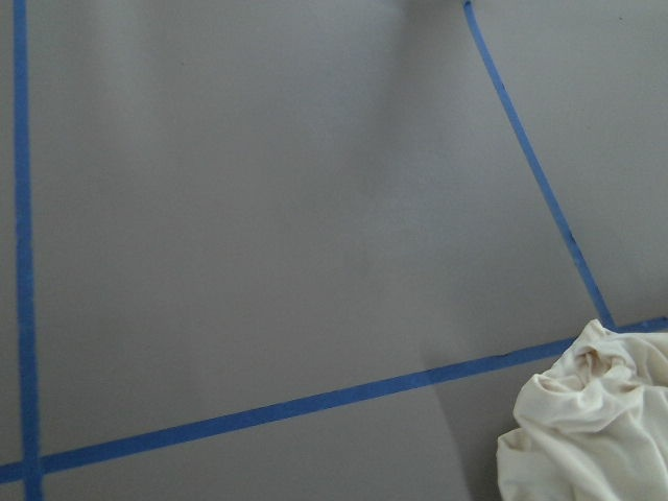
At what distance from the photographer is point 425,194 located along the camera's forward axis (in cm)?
38.8

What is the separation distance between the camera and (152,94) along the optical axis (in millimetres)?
381

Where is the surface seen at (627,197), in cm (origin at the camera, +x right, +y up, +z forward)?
(25.6, 4.8, 42.3)

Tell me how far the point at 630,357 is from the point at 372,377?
7.60 inches

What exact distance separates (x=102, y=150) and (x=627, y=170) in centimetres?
44.0

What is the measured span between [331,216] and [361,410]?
14.1cm

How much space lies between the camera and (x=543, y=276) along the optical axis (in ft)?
1.236

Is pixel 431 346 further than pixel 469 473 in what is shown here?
Yes

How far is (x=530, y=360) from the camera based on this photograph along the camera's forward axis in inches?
13.68

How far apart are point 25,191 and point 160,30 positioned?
175 millimetres

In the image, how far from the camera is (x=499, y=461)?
0.310 m

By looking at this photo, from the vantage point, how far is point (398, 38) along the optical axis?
451 mm

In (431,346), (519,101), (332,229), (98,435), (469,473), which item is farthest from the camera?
(519,101)

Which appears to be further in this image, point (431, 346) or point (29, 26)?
point (29, 26)

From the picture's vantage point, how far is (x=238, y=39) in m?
0.418

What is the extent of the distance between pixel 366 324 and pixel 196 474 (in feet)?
0.463

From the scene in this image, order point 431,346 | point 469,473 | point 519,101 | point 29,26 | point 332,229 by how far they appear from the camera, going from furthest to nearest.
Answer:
point 519,101
point 29,26
point 332,229
point 431,346
point 469,473

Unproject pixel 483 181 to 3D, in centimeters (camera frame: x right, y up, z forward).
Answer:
(12.4, 6.0, 40.3)

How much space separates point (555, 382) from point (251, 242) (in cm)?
23.1

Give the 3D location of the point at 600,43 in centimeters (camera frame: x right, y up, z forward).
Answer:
(27.5, 21.7, 49.9)

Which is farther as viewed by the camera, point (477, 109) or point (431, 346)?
point (477, 109)

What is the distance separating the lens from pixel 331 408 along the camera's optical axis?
0.311 metres

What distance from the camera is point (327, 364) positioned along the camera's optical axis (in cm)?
32.1
